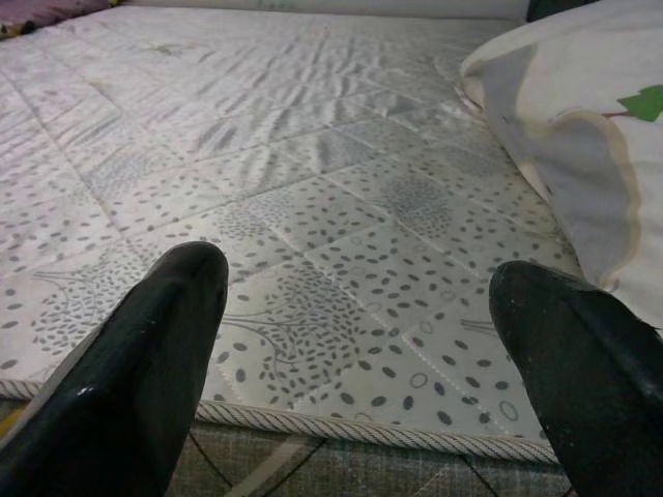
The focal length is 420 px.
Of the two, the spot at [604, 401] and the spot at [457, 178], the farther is the spot at [457, 178].
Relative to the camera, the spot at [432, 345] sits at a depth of 265 mm.
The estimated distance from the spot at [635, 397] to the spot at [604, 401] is 6 mm.
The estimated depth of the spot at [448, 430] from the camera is 220 mm.
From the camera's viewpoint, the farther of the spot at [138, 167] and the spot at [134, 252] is the spot at [138, 167].
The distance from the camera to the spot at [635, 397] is 58 mm.
